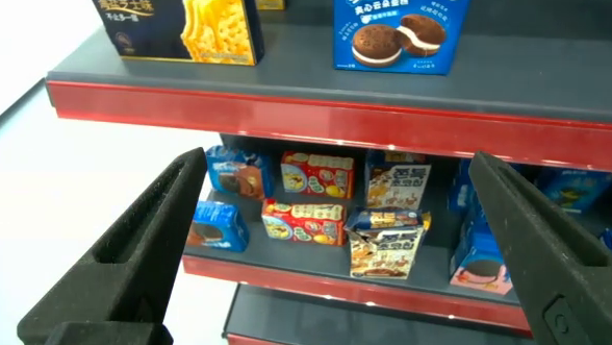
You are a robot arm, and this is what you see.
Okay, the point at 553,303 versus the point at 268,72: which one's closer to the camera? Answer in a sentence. Comparing how far the point at 553,303 and the point at 268,72 are from the camera, the nearer is the point at 553,303.
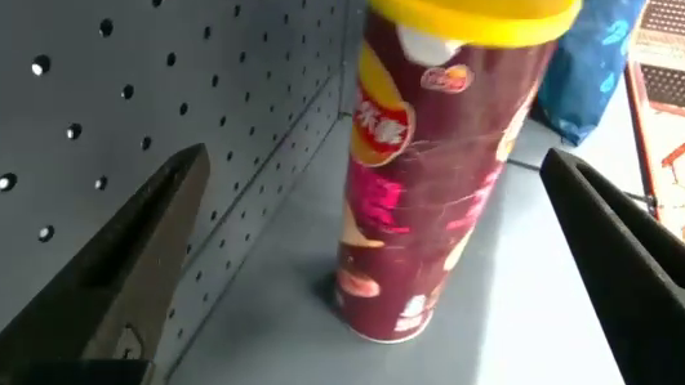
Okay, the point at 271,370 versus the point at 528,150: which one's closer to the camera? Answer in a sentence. Comparing how far the point at 271,370 and the point at 528,150 are from the camera, the nearer is the point at 271,370.
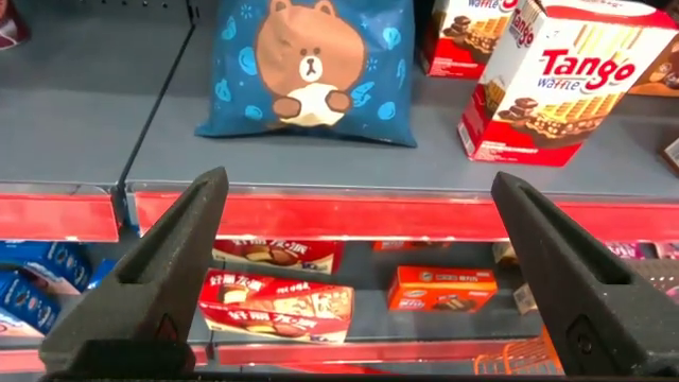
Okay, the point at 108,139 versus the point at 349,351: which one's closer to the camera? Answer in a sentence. Comparing how far the point at 108,139 and the point at 349,351 are from the camera, the nearer is the point at 108,139.
